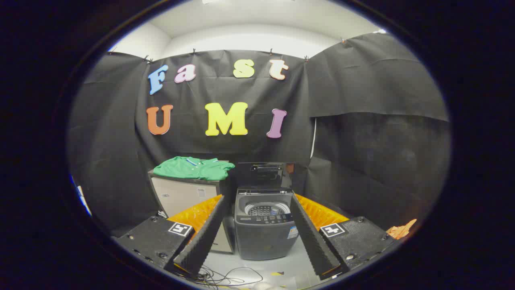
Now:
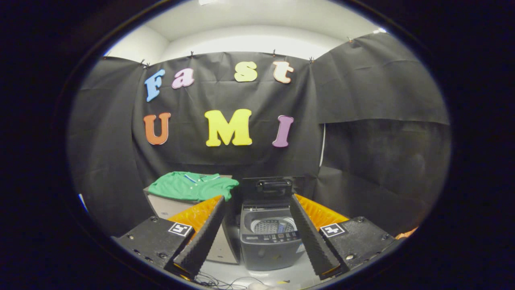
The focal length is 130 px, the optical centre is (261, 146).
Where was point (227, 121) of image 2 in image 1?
[226, 113]
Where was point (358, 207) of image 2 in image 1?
[346, 197]
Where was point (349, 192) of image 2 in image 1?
[337, 182]
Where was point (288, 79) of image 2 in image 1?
[282, 76]
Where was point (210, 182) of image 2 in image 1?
[209, 164]
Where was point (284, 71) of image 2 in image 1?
[279, 68]
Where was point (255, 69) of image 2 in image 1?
[252, 66]
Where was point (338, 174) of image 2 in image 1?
[327, 164]
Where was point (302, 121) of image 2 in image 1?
[295, 114]
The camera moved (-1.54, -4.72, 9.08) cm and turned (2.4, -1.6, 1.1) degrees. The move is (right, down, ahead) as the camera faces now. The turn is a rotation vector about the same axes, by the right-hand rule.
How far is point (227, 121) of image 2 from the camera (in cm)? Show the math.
Match in image 1: (226, 113)
Lens distortion: too large to triangulate
Estimated depth ≈ 96.6 cm
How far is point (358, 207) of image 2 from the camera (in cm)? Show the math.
Match in image 1: (346, 197)
Lens distortion: too large to triangulate
Estimated depth ≈ 62.9 cm
